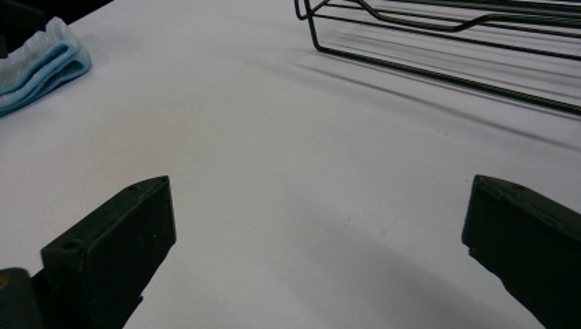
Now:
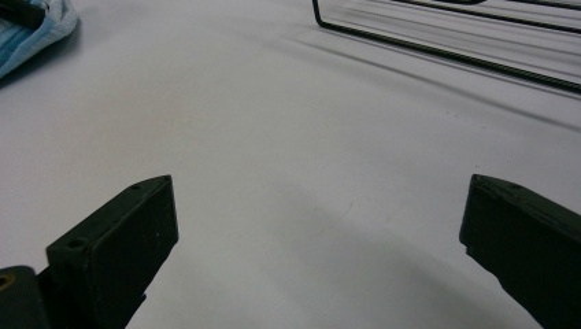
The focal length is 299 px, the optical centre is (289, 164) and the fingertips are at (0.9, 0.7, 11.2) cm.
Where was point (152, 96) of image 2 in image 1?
[160, 119]
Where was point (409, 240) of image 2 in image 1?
[404, 252]
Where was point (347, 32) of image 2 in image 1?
[342, 55]
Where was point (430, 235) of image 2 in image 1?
[425, 246]
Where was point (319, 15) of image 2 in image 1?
[317, 40]
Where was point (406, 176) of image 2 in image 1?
[401, 190]
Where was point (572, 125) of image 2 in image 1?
[554, 140]
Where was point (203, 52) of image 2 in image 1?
[208, 76]
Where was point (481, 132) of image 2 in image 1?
[470, 148]
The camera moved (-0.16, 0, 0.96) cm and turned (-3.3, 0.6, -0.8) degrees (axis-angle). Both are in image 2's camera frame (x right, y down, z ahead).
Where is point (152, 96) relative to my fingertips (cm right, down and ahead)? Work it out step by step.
Same point in image 1: (160, 119)
Lens distortion: small
Without the rotation = (160, 119) rotated by (3.3, -0.6, 0.8) degrees = (156, 99)
Shift in x = 156 - 152 = 4 px, too small to triangulate
Estimated depth ~ 24.4 cm
Right of the camera = (x - centre x) * depth / focal length = (152 - 289) * 24.4 / 299 = -11.2 cm
Down from the camera = (y - centre y) * depth / focal length = (96 - 164) * 24.4 / 299 = -5.5 cm
Offset = (right, down, depth) - fingertips = (-11.2, -5.5, 24.4) - (0.9, 0.7, 11.2) = (-12.1, -6.2, 13.2) cm
Between the fingers? no
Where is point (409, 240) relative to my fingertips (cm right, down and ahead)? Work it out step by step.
Same point in image 1: (404, 252)
Lens distortion: small
Without the rotation = (404, 252) rotated by (3.3, -0.6, 0.8) degrees = (398, 235)
Shift in x = 398 - 409 = -11 px
Pixels from centre = 398 - 289 = 109 px
Depth = (focal length * move right - pixels from centre * move ahead) / shift = (299 * (-0.16) - 109 * 0.96) / (-11) = (-47.84 - 104.64) / (-11) = -152.48 / (-11) = 13.9 cm
Right of the camera = (x - centre x) * depth / focal length = (409 - 289) * 13.9 / 299 = 5.6 cm
Down from the camera = (y - centre y) * depth / focal length = (240 - 164) * 13.9 / 299 = 3.5 cm
Offset = (right, down, depth) - fingertips = (5.6, 3.5, 13.9) - (0.9, 0.7, 11.2) = (4.7, 2.8, 2.7) cm
Between the fingers? no
